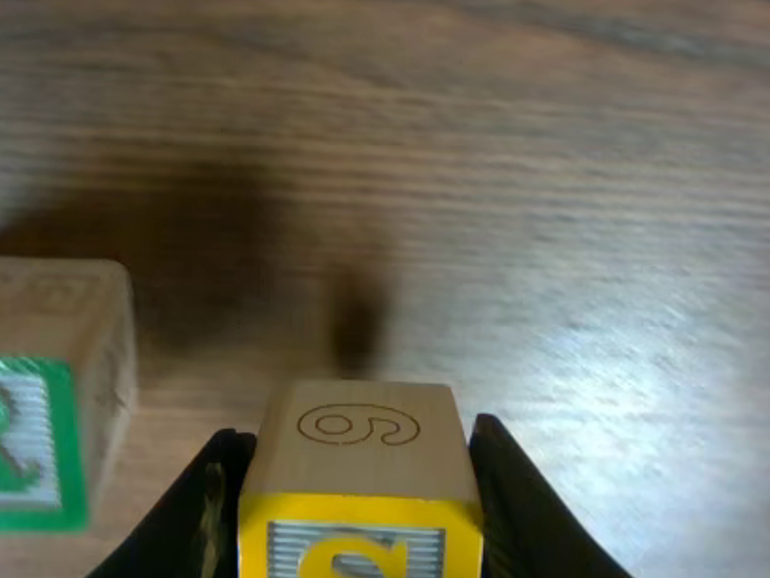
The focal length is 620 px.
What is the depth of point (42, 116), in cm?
9.6
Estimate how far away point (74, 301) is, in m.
0.094
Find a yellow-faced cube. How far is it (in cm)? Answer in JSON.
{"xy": [361, 497], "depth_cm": 7.4}
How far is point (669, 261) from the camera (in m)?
0.114
